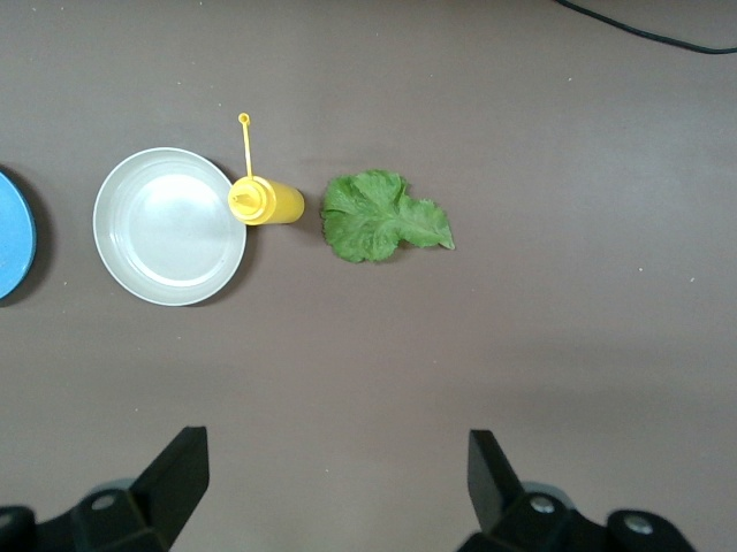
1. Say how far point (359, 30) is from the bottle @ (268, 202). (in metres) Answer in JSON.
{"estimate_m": 0.270}
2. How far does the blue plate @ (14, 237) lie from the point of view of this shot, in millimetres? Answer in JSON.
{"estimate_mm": 583}
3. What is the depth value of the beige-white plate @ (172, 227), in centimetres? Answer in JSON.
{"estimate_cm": 57.7}
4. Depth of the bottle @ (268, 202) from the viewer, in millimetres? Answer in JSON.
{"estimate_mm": 431}
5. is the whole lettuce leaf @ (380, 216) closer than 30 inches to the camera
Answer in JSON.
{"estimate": true}
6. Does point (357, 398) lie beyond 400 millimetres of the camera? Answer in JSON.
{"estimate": true}
